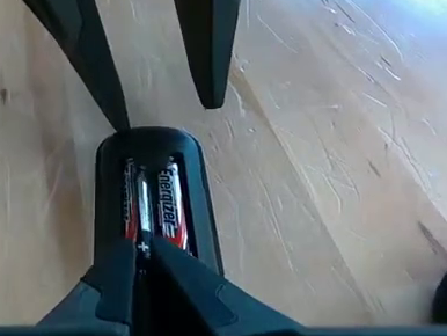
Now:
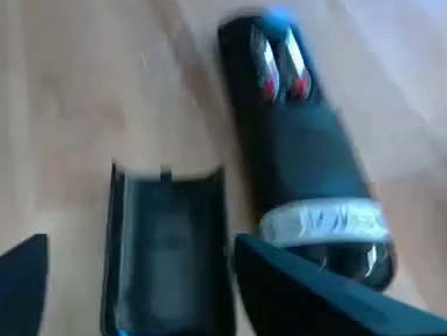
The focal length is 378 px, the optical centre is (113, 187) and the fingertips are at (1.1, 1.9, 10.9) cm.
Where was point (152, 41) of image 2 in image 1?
[25, 168]
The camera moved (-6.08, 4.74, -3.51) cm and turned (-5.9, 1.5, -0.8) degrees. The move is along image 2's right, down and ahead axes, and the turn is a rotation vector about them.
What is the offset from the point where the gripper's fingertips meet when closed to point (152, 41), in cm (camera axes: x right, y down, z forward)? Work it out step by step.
Match in image 1: (25, 168)
Lens distortion: small
Corrected for the turn = (25, 168) rotated by (5.9, -1.5, 0.8) degrees = (14, 127)
Disparity in x = 14 - 152 = -138 px
Pixels from centre = 14 - 113 = -99 px
Depth = (focal length × move right - pixels from centre × move ahead) / disparity = (378 × (-6.08) - (-99) × (-3.51)) / (-138) = (-2298.24 - 347.49) / (-138) = -2645.73 / (-138) = 19.2 cm
Right of the camera = (x - centre x) × depth / focal length = (152 - 113) × 19.2 / 378 = 2.0 cm
Down from the camera = (y - centre y) × depth / focal length = (41 - 187) × 19.2 / 378 = -7.4 cm
From the fingertips = (right, down, depth) - fingertips = (2.0, -7.4, 19.2) - (1.1, 1.9, 10.9) = (0.9, -9.3, 8.3) cm
If I closed now, would that point be between the fingertips? no
